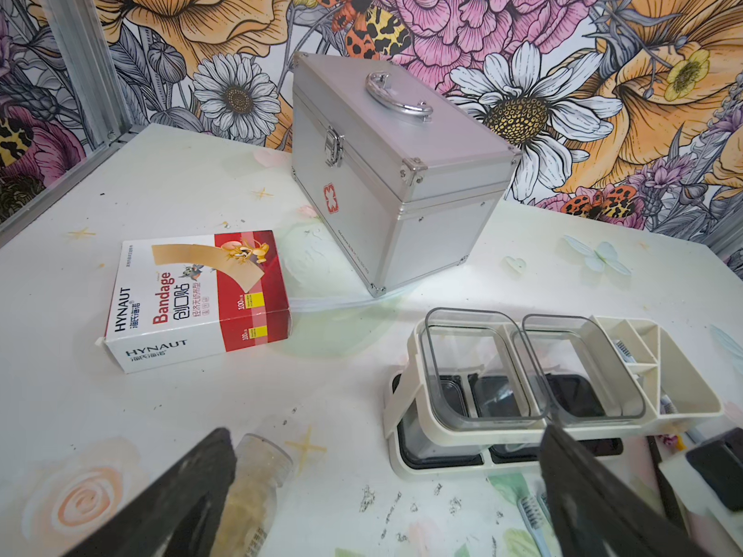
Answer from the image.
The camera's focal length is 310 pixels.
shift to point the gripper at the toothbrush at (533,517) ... 11.7 centimetres right and 19.5 centimetres down
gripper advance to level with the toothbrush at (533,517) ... 7.9 centimetres
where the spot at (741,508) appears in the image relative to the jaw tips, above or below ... below
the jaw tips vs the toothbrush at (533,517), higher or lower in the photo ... higher
